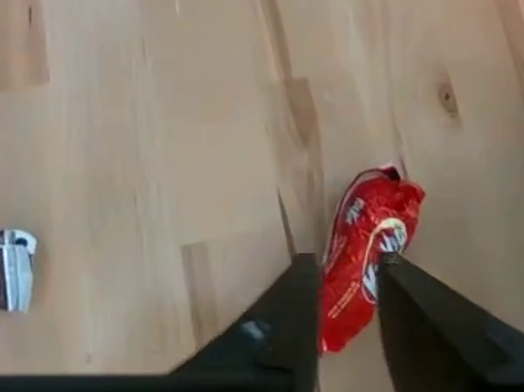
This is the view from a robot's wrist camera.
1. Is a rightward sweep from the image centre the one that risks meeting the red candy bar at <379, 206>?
yes
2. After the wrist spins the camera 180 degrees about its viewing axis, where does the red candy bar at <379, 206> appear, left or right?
left
